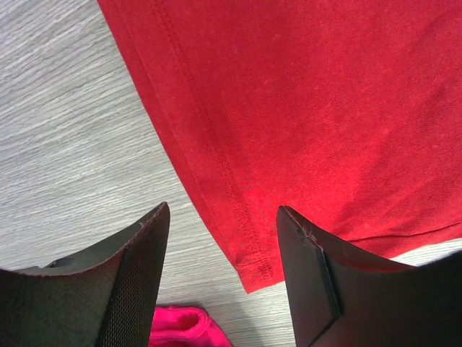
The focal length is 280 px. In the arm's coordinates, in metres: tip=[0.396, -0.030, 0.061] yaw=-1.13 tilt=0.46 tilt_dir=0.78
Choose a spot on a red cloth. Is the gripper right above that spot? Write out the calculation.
Red cloth: at (318, 108)
Going straight down, the gripper lands at: (237, 173)
Gap right in the picture ~ 0.047 m
Gap up in the picture ~ 0.045 m
Picture right, in the arm's axes = (cos(yaw), sin(yaw)) = (cos(-1.13), sin(-1.13)) = (0.427, -0.904)
Picture up, in the arm's axes = (-sin(yaw), cos(yaw)) = (0.904, 0.427)
Move = gap right * picture right + gap up * picture up = 0.047 * (0.427, -0.904) + 0.045 * (0.904, 0.427) = (0.061, -0.023) m
New position = tip + move = (0.396, -0.030) + (0.061, -0.023) = (0.457, -0.053) m
Distance to move = sqrt(0.061**2 + (-0.023)**2) = 0.065 m
Lined up (within 0.02 m)? 0.065 >= 0.02, so no
